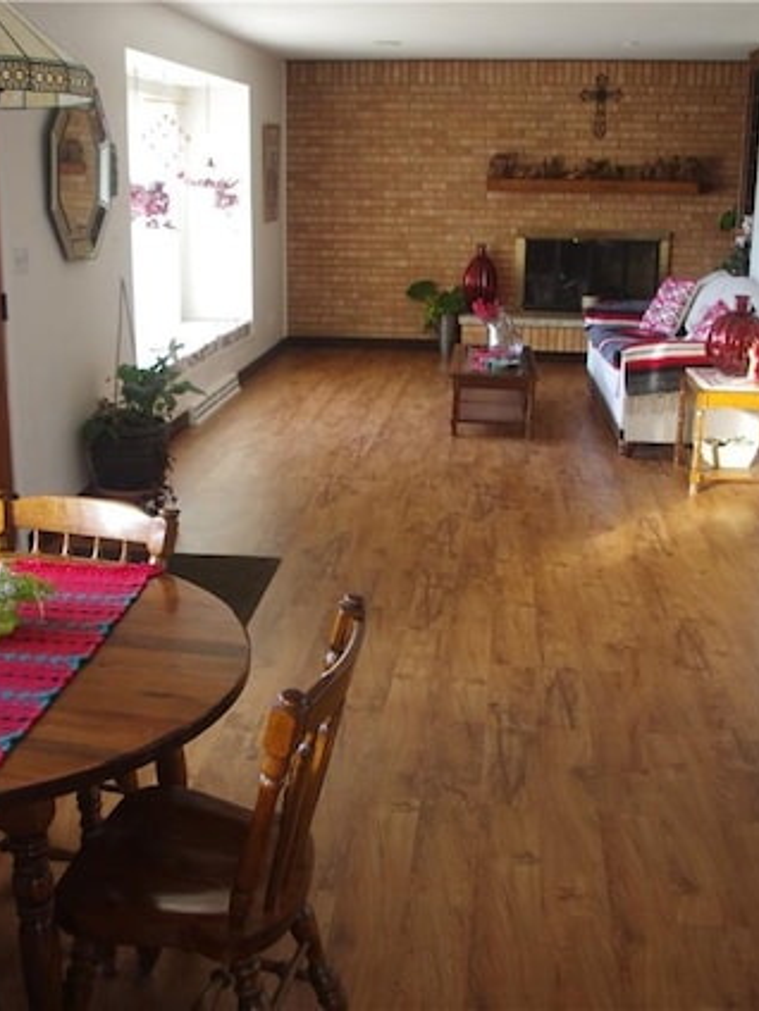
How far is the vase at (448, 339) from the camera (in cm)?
927.3
